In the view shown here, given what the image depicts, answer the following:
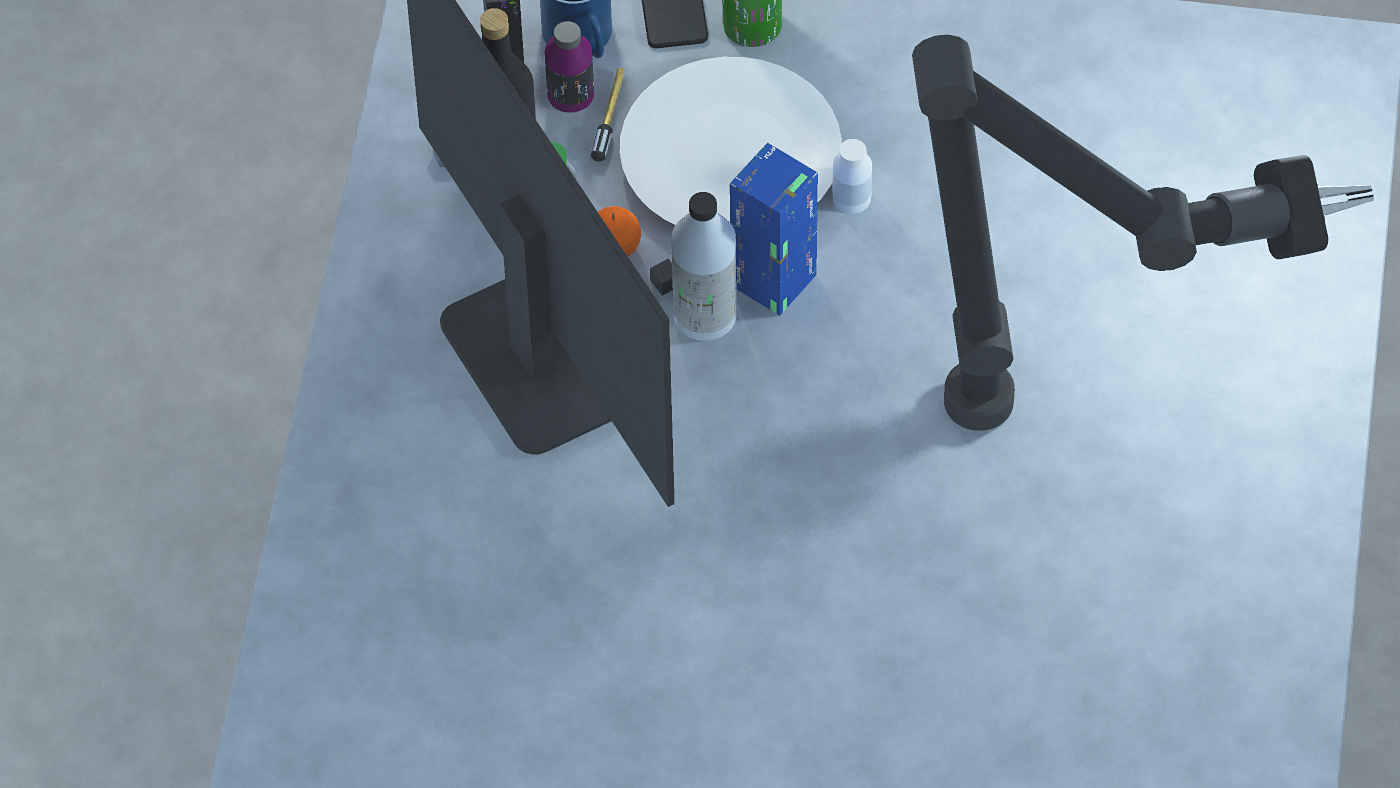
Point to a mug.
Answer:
[583,16]

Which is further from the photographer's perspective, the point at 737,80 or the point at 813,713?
the point at 737,80

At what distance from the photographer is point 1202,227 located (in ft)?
16.923

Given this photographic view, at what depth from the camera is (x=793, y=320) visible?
5644 millimetres

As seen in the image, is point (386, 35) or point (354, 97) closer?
point (386, 35)

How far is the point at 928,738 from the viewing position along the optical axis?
5353 millimetres

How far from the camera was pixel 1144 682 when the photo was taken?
17.675ft

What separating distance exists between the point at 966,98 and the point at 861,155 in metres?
0.605

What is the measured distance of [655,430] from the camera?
531.7 cm

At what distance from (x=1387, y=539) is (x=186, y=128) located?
1678 millimetres

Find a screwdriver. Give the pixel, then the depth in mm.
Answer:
(605, 128), 5768 mm

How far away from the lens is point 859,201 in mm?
5704

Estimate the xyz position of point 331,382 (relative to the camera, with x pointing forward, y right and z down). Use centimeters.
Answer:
(560.6, -40.5, -1.3)

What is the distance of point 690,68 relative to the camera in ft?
19.056

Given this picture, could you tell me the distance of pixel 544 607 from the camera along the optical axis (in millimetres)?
5446

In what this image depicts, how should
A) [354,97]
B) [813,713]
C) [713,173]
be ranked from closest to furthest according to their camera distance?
[813,713]
[713,173]
[354,97]

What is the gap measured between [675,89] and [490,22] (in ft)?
1.199

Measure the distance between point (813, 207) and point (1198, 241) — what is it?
54.8 centimetres

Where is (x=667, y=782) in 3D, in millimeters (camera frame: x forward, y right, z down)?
(5328, -34, 406)
